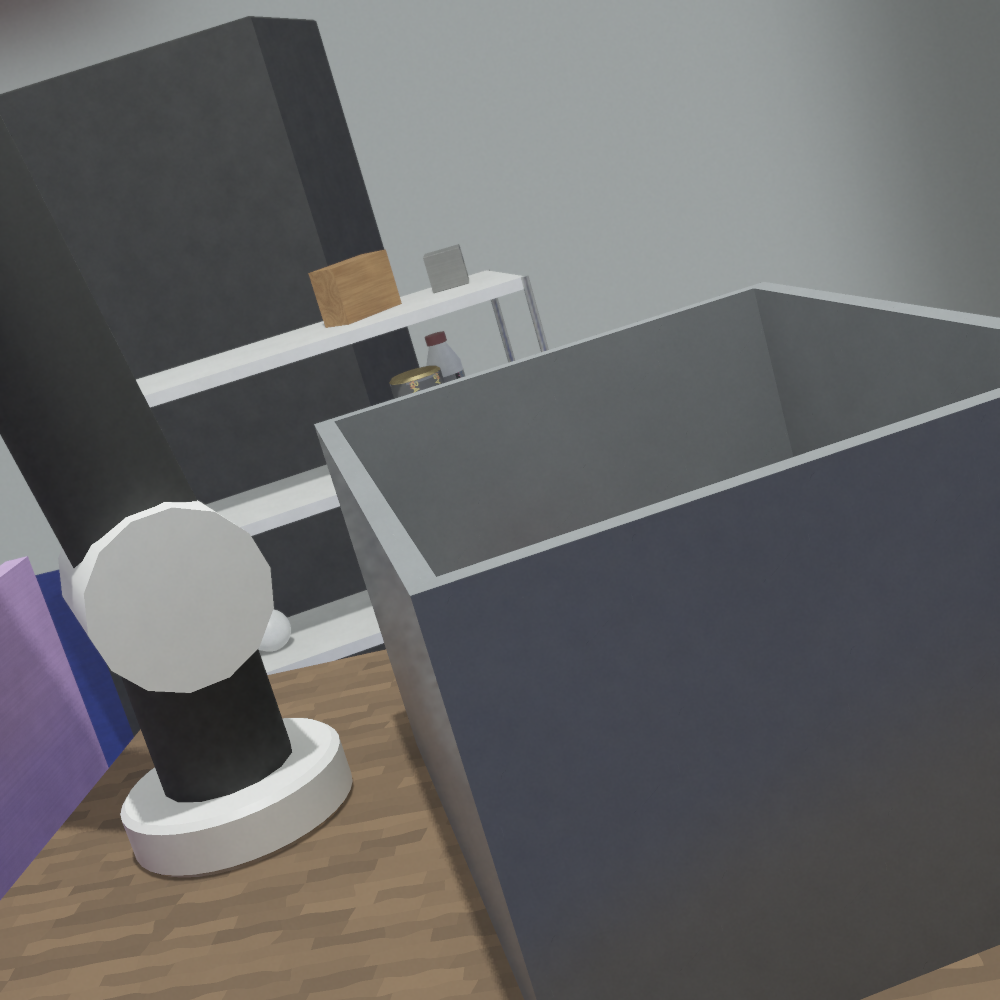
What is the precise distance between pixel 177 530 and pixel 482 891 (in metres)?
0.266

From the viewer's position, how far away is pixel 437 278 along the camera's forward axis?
2069 millimetres

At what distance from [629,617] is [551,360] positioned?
39.7 centimetres

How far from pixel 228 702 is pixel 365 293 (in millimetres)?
1225

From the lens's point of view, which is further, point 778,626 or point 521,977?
point 521,977

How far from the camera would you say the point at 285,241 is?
2.729 m

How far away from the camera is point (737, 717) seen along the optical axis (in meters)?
0.552

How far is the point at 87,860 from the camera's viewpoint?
0.923 m

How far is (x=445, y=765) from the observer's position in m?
0.664

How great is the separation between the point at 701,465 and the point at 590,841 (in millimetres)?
433

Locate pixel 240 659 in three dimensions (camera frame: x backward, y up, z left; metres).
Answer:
(-0.843, -0.091, 0.149)

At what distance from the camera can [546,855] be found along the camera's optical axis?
1.794 ft

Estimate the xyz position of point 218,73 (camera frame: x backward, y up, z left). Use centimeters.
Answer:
(-265.4, 76.9, 50.8)

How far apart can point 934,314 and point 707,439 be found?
9.74 inches

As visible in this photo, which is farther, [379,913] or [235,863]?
[235,863]

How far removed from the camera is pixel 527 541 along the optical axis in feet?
3.052

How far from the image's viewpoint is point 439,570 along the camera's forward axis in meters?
0.922

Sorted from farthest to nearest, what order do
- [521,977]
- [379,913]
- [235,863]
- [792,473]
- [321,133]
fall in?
[321,133] → [235,863] → [379,913] → [521,977] → [792,473]

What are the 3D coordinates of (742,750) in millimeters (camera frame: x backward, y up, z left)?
(-555, -94, -91)

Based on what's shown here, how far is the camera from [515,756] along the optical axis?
0.536 meters

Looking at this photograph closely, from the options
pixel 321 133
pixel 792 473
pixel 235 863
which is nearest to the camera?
pixel 792 473

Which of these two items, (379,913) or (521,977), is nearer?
(521,977)

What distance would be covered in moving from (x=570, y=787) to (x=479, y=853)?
0.096 meters
